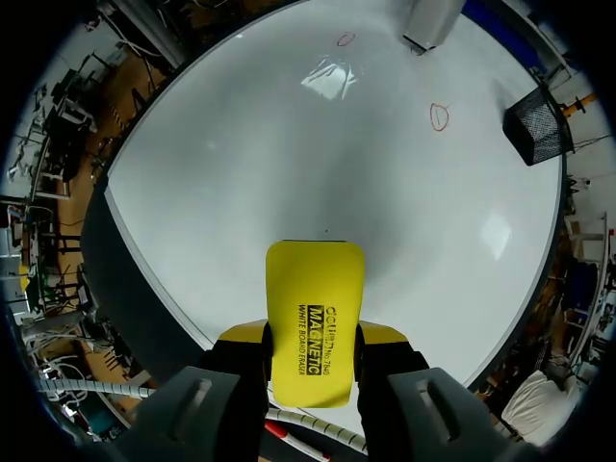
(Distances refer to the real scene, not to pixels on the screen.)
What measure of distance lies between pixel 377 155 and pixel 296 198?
0.081 metres

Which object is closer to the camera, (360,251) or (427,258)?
(360,251)

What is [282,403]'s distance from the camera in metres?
0.089

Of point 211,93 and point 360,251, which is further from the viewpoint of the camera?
point 211,93

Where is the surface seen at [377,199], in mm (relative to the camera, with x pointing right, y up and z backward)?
(54, 30, -162)

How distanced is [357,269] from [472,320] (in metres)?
0.181

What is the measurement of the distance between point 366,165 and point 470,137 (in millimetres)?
141

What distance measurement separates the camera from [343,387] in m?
0.089

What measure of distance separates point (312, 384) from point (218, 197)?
0.537 ft

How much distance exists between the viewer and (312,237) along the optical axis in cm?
16.4

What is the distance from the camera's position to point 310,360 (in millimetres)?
89

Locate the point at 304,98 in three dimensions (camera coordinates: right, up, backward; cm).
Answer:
(-0.8, 13.4, -16.6)

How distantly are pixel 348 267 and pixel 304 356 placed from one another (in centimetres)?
5.1

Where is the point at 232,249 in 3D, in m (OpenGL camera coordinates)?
(-0.070, -0.012, -0.167)

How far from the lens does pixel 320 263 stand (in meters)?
0.092

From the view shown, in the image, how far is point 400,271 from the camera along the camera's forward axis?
160 millimetres

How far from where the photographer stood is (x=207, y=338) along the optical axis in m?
0.168

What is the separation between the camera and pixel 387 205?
0.161 meters

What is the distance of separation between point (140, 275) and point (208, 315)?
0.108 metres

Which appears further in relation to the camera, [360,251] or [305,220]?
[305,220]

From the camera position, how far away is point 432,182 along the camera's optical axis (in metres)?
0.159
